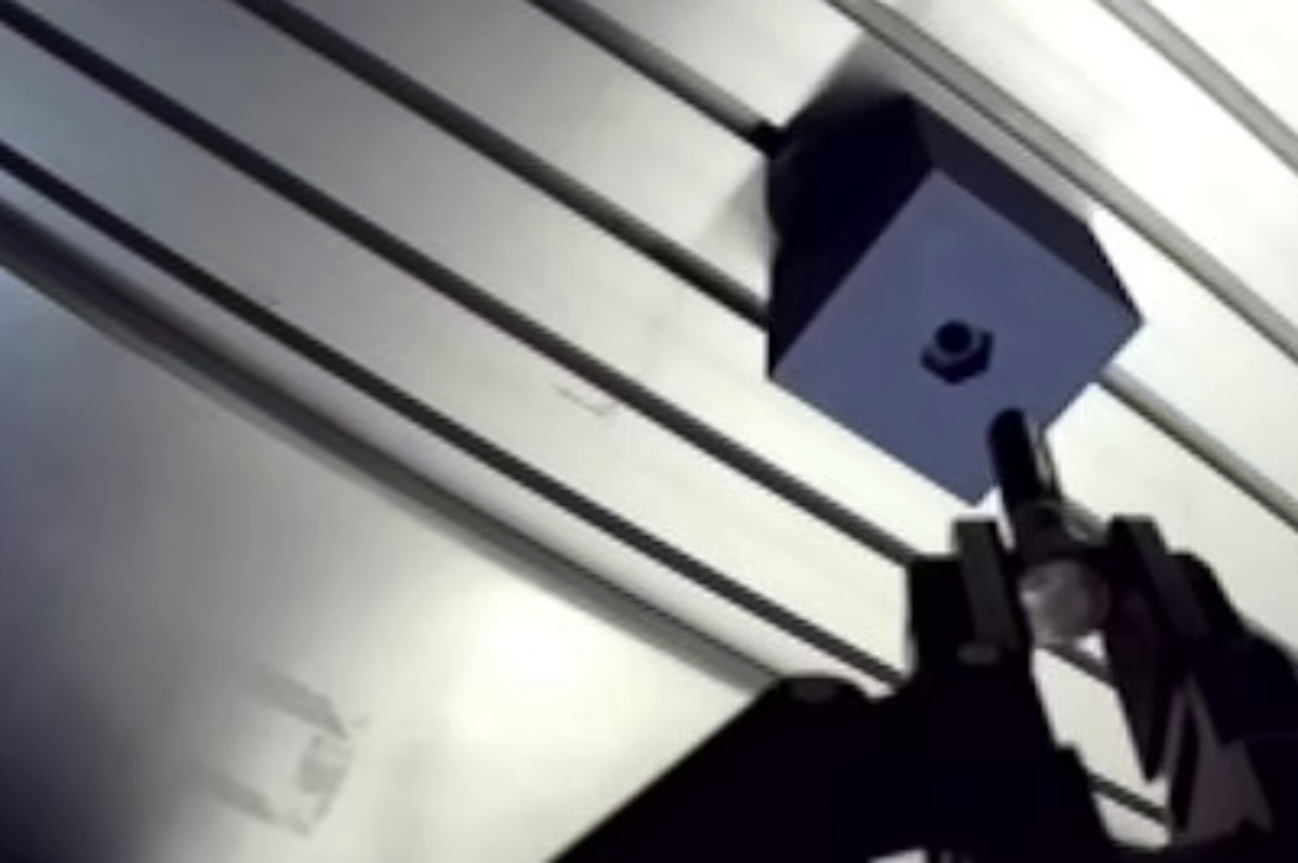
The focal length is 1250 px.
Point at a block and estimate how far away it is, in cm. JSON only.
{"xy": [952, 303], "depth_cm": 32.6}
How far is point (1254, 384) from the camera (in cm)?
42.3
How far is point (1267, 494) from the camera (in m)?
0.457
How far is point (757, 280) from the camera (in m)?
0.398
